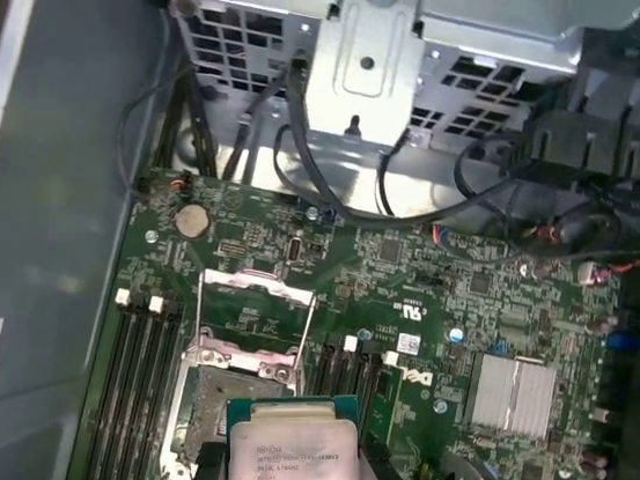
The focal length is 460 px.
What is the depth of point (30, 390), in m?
0.216
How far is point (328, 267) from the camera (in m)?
0.283
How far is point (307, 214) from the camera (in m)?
0.284
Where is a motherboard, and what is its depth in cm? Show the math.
Pixel: (248, 294)
Endpoints: (101, 332), (593, 426)
Span in the image = sqrt((593 - 101)^2 + (426 - 332)^2) = 501 px
True span ≈ 30.2 cm
Distance = focal length * true span / span in the image = 460 * 30.2 / 501 = 27.7 cm
